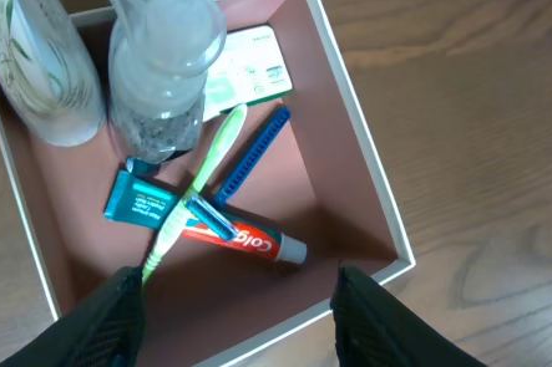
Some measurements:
Is the closest approach of the TCP's axis to the toothpaste at pixel 142,203 within 0.04 m? (yes/no)
Answer:
no
Do we move right or left to line up with the green toothbrush at pixel 172,228?
Answer:
left
How far past the fingertips, in the pointing direction, is the green toothbrush at pixel 172,228? In metres, please.
Answer:
0.148 m
In the approach direction, what's the distance between the fingertips and the toothpaste at pixel 142,203? In metres, please.
Answer:
0.158 m
